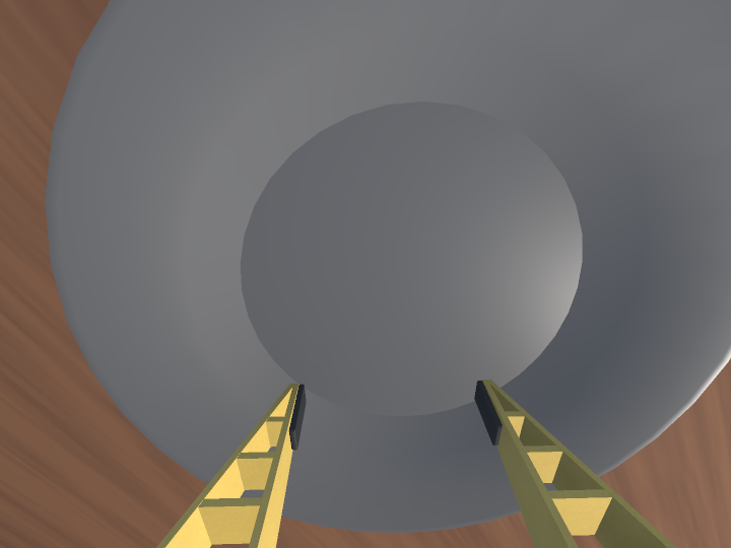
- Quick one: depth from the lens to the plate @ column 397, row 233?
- 0.116 m
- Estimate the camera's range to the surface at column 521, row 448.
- 0.100 m
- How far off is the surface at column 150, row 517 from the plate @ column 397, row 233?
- 0.193 m
